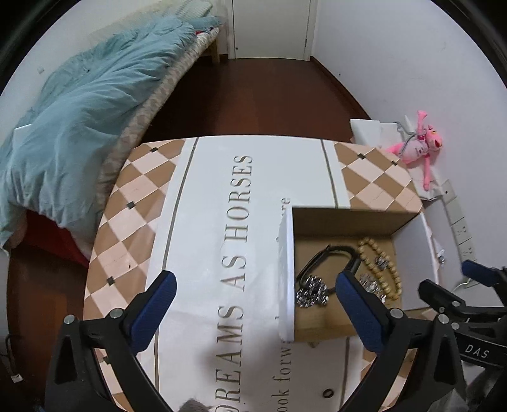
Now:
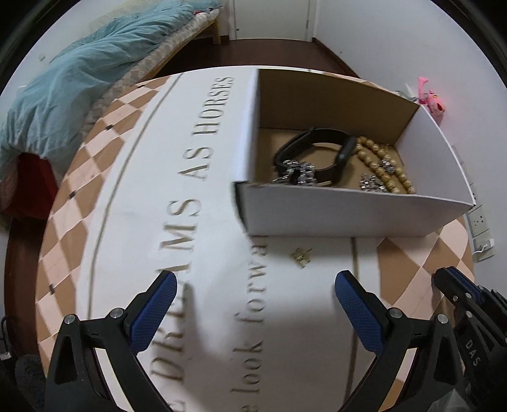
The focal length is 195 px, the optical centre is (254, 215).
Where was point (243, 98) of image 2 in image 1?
[265, 192]
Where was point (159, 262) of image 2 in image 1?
[217, 350]
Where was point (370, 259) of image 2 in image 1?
[358, 336]
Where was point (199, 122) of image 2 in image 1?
[228, 224]
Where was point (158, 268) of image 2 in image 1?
[217, 354]
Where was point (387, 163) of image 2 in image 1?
[382, 261]
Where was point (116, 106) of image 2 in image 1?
[132, 175]
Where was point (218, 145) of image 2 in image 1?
[249, 254]
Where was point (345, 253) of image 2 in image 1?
[342, 336]
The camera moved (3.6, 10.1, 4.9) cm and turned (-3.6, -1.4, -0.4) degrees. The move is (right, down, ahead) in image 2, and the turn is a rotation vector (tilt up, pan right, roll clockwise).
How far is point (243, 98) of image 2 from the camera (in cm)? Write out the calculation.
Same point in image 1: (265, 192)
Lens distortion: too large to triangulate
Estimated depth ≈ 21.7 cm
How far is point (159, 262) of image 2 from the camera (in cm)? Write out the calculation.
Same point in image 1: (217, 350)
Lens distortion: too large to triangulate
Estimated depth ≈ 13.5 cm
